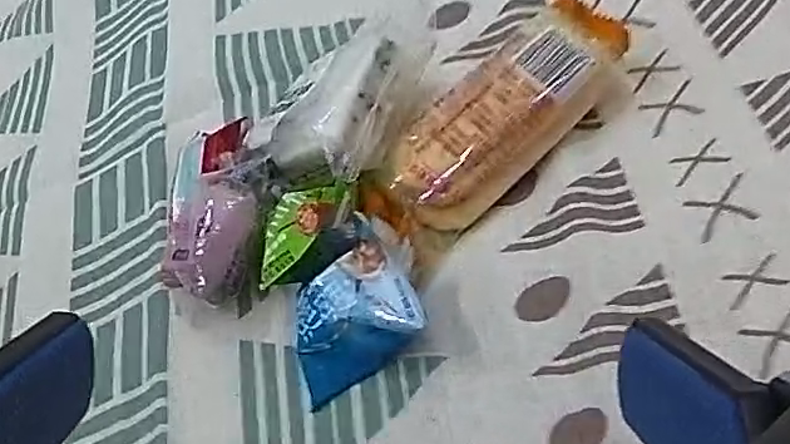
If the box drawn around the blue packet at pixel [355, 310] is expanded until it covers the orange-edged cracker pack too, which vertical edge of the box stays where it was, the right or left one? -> Left.
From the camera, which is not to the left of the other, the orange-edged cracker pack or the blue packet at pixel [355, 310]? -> The orange-edged cracker pack.
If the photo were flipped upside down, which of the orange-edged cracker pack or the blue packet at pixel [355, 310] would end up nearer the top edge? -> The blue packet.
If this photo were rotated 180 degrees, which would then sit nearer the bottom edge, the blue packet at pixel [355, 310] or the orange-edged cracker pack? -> The orange-edged cracker pack.
